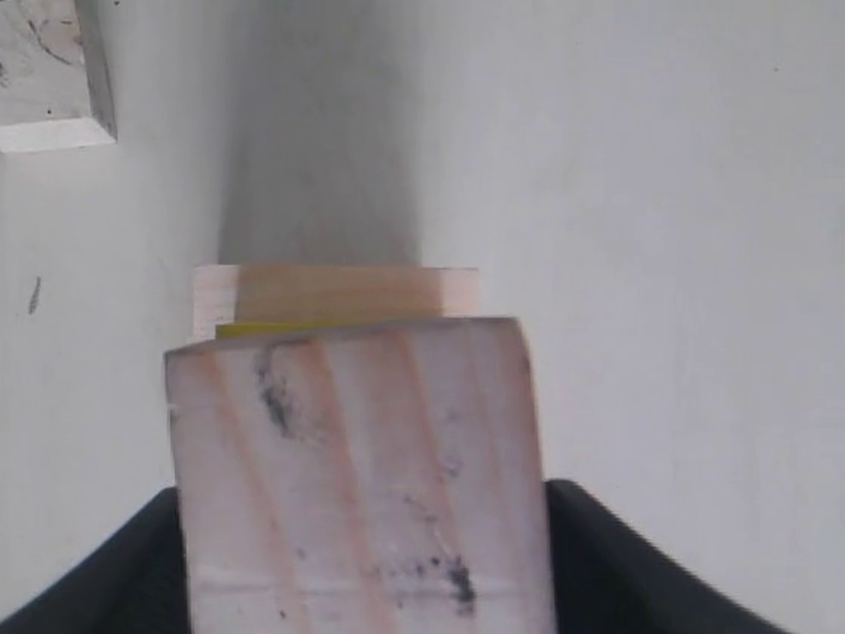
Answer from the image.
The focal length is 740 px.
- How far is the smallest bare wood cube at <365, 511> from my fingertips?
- 19 millimeters
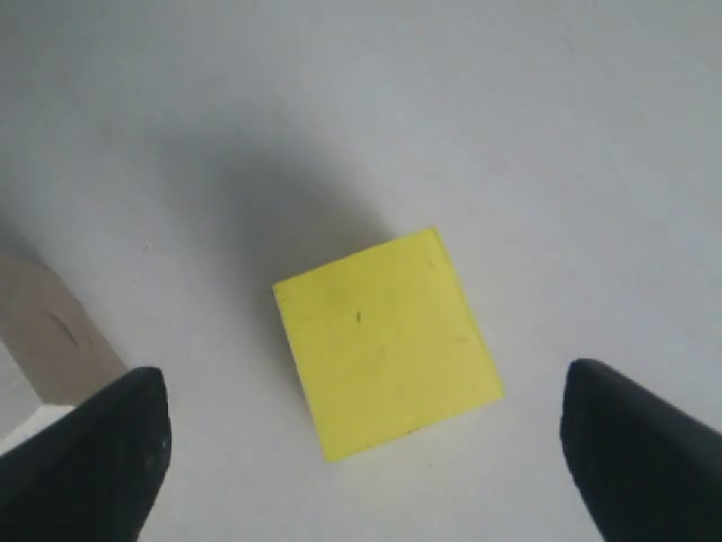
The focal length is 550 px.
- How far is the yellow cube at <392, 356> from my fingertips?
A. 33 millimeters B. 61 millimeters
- B
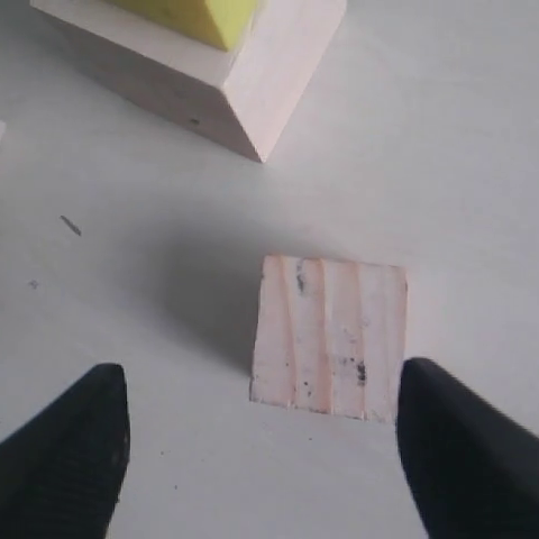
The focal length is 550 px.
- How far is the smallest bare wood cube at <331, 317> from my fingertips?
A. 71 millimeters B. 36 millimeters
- A
